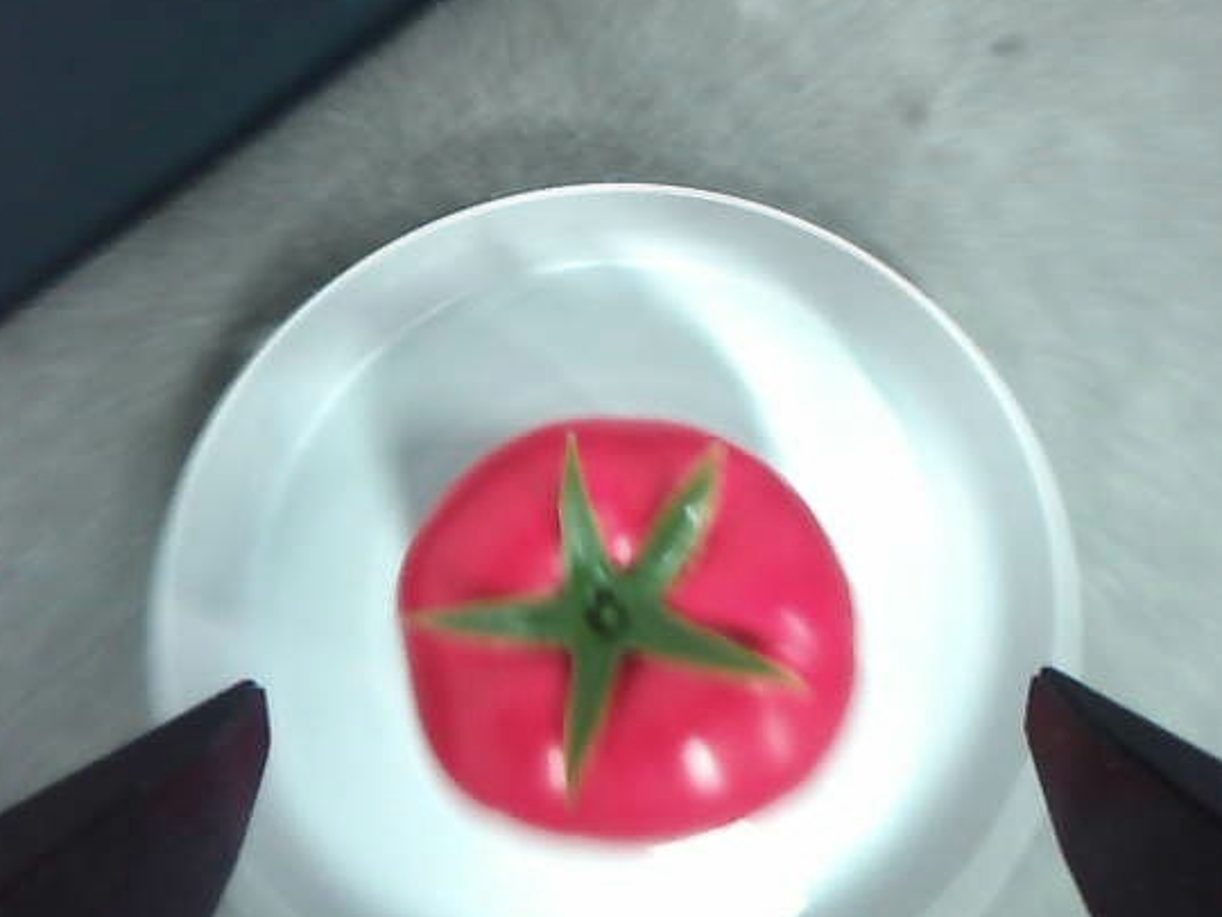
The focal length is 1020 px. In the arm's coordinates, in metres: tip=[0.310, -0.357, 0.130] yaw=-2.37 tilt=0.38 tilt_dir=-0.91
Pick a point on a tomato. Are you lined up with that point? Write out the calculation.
Tomato: at (627, 601)
Spot straight below the gripper: (649, 649)
Gap right in the image ≈ -0.004 m
Gap up in the image ≈ 0.008 m
Image right, in the arm's axes = (cos(yaw), sin(yaw)) = (cos(-2.37), sin(-2.37)) = (-0.717, -0.697)
Image up, in the arm's axes = (-sin(yaw), cos(yaw)) = (0.697, -0.717)
Move = gap right × image right + gap up × image up = -0.004 × (-0.717, -0.697) + 0.008 × (0.697, -0.717) = (0.008, -0.003) m
New position = tip + move = (0.310, -0.357) + (0.008, -0.003) = (0.318, -0.360) m
Distance to move = √(0.008² + (-0.003)²) = 0.009 m
Lined up (within 0.02 m)? 0.009 < 0.02, so yes
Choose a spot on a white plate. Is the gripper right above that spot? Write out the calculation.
White plate: at (718, 313)
Spot straight below the gripper: (649, 649)
Gap right in the image ≈ 0.018 m
Gap up in the image ≈ 0.061 m
Image right, in the arm's axes = (cos(yaw), sin(yaw)) = (cos(-2.37), sin(-2.37)) = (-0.717, -0.697)
Image up, in the arm's axes = (-sin(yaw), cos(yaw)) = (0.697, -0.717)
Move = gap right × image right + gap up × image up = 0.018 × (-0.717, -0.697) + 0.061 × (0.697, -0.717) = (0.030, -0.056) m
New position = tip + move = (0.310, -0.357) + (0.030, -0.056) = (0.340, -0.413) m
Distance to move = √(0.030² + (-0.056)²) = 0.064 m
Lined up (within 0.02 m)? 0.064 ≥ 0.02, so no
